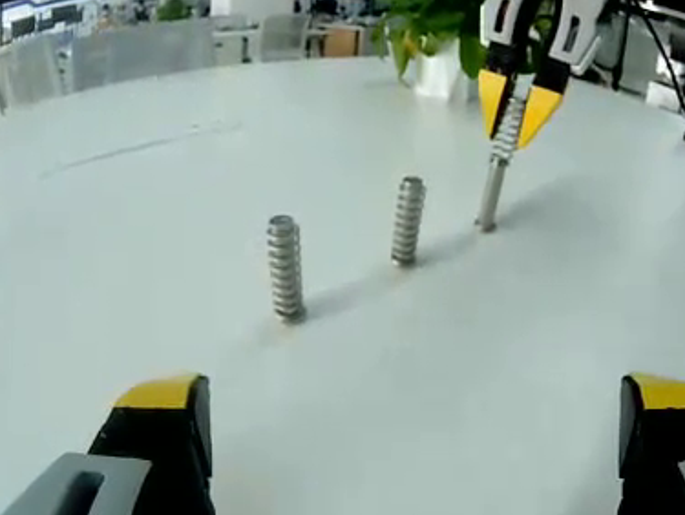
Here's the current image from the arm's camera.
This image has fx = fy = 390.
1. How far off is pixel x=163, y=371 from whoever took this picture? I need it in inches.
6.8 inches.
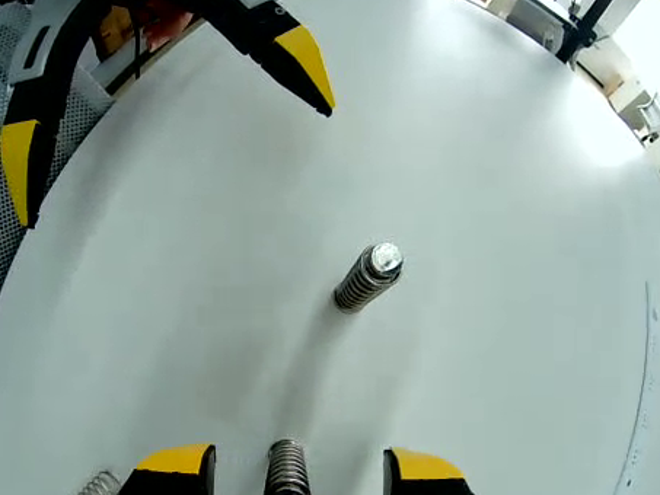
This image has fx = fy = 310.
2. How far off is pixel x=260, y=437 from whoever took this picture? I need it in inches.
4.8 inches.
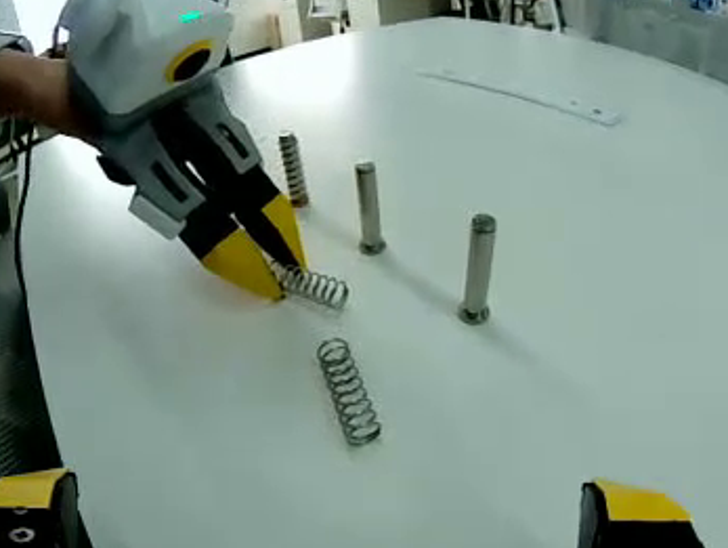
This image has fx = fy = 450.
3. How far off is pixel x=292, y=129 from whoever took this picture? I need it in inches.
18.6 inches.
